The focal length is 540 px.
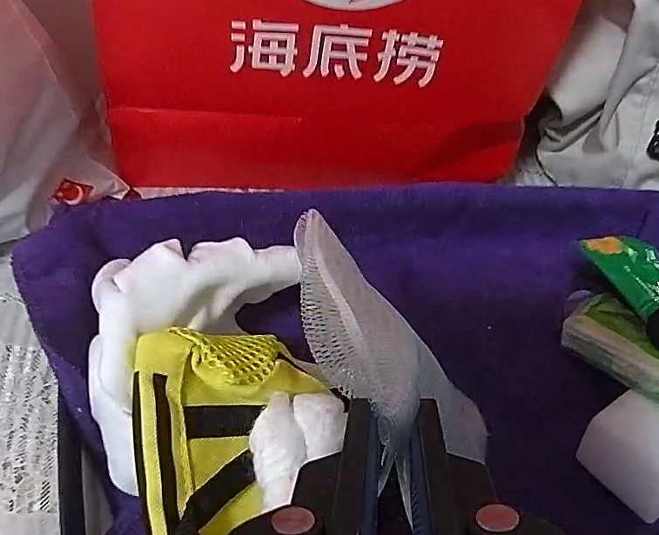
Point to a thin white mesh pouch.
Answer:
(342, 310)

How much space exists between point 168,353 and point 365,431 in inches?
3.28

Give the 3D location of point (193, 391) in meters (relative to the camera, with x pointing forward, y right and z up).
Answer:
(0.165, -0.044, -0.040)

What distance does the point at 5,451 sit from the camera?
0.183 meters

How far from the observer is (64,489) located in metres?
0.153

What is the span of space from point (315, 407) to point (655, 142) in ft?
0.851

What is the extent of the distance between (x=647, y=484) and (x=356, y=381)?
0.463 feet

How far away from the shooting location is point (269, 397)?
16.3 cm

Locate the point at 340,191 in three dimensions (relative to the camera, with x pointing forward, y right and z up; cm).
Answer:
(24.8, 0.5, 3.5)

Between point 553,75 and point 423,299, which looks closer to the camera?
point 423,299

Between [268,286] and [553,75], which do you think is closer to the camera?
[268,286]

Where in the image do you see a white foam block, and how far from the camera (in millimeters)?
(651, 450), 182 millimeters

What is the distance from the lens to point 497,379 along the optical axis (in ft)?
0.768

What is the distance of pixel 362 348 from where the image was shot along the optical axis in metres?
0.139

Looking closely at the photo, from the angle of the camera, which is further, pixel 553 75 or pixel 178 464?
pixel 553 75

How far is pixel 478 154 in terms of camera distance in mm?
281

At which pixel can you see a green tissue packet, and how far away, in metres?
(625, 363), 0.204 metres

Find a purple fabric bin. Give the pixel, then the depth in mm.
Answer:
[486, 241], 277 mm

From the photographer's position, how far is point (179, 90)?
0.789 ft

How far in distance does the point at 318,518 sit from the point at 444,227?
0.690 feet

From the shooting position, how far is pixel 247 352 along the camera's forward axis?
0.174 metres
